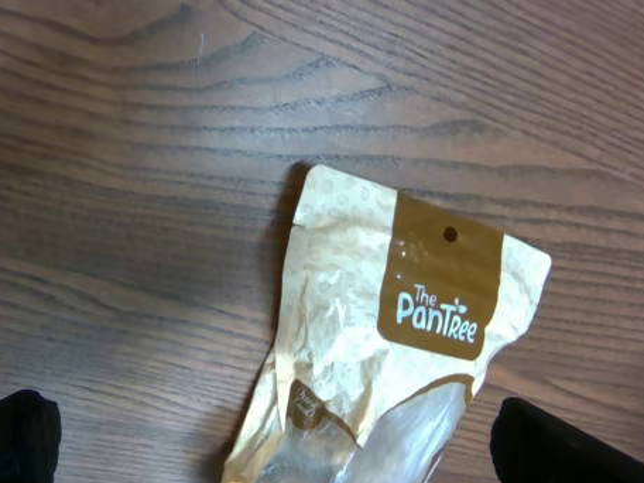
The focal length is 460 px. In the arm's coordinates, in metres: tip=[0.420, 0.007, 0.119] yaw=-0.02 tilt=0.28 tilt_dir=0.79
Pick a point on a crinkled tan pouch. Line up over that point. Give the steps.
Crinkled tan pouch: at (413, 284)
Going straight down, the gripper lands at: (216, 260)
Gap right in the picture ≈ 0.083 m
Gap up in the picture ≈ -0.006 m
Picture right, in the arm's axes = (cos(yaw), sin(yaw)) = (cos(-0.02), sin(-0.02)) = (1.000, -0.020)
Picture up, in the arm's axes = (-sin(yaw), cos(yaw)) = (0.020, 1.000)
Move = gap right × picture right + gap up × picture up = 0.083 × (1.000, -0.020) + (-0.006) × (0.020, 1.000) = (0.083, -0.008) m
Target = tip + move = (0.420, 0.007) + (0.083, -0.008) = (0.503, -0.001) m
Length of the move = √(0.083² + (-0.008)²) = 0.083 m
Lined up already (within 0.02 m)? 0.083 ≥ 0.02, so no
